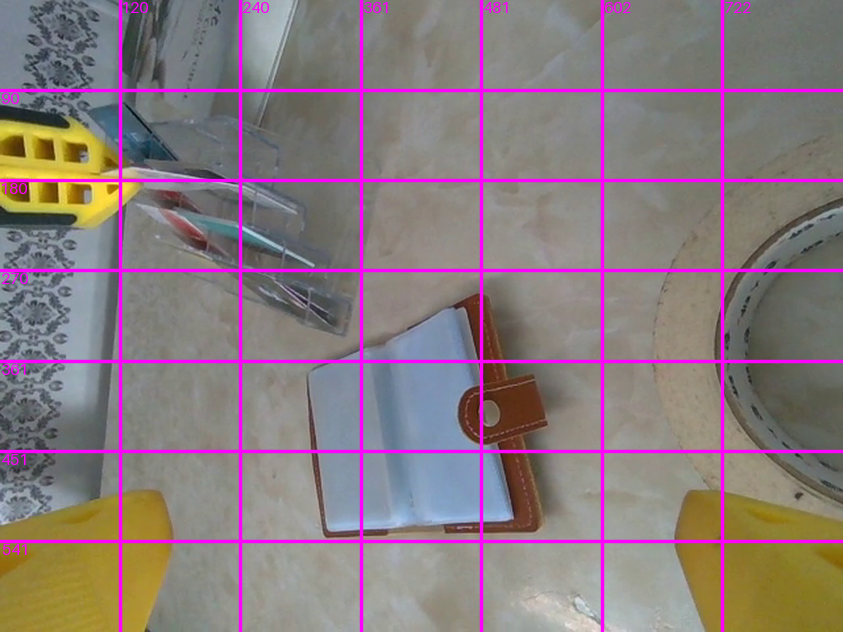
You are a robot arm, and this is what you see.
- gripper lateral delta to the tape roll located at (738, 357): right by 0.10 m
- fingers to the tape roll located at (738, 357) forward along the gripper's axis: 0.07 m
